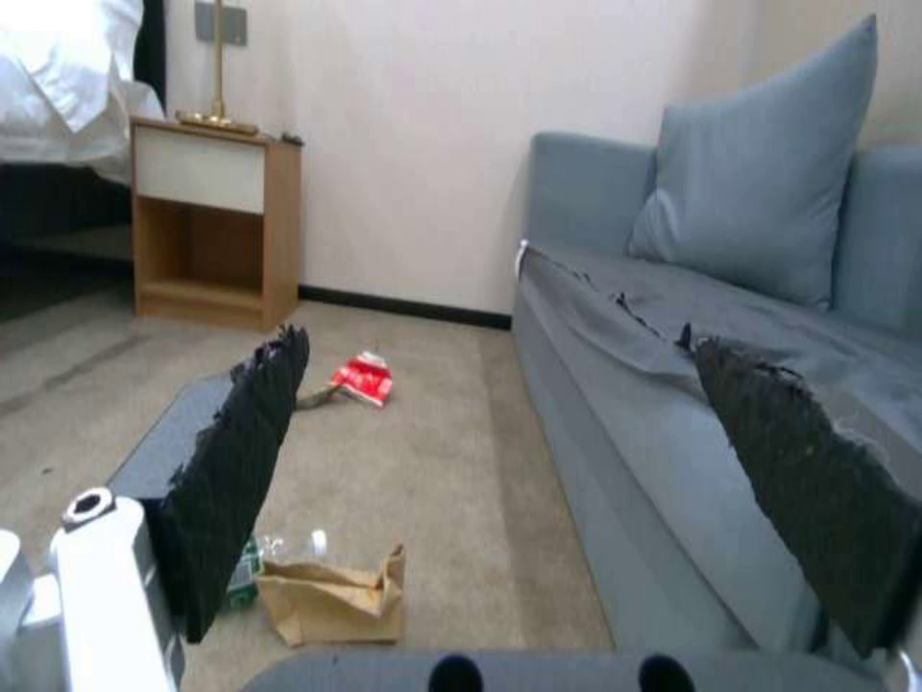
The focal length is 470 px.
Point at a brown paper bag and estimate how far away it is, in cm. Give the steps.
Location: (315, 602)
Opposite edges: (267, 608), (402, 592)
Apparent span = sqrt((402 - 267)**2 + (608 - 592)**2) = 136 px
Real span ~ 16.3 cm
Depth = focal length * real span / apparent span = 470 * 16.3 / 136 = 56.3 cm
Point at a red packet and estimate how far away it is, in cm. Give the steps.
Location: (363, 378)
Opposite edges: (343, 366), (391, 388)
Apparent span = sqrt((391 - 343)**2 + (388 - 366)**2) = 53 px
Real span ~ 13.8 cm
Depth = focal length * real span / apparent span = 470 * 13.8 / 53 = 122.4 cm
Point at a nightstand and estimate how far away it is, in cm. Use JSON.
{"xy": [216, 195], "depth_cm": 134.8}
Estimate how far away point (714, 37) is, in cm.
164.1
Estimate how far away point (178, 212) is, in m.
1.55
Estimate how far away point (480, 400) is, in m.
1.25
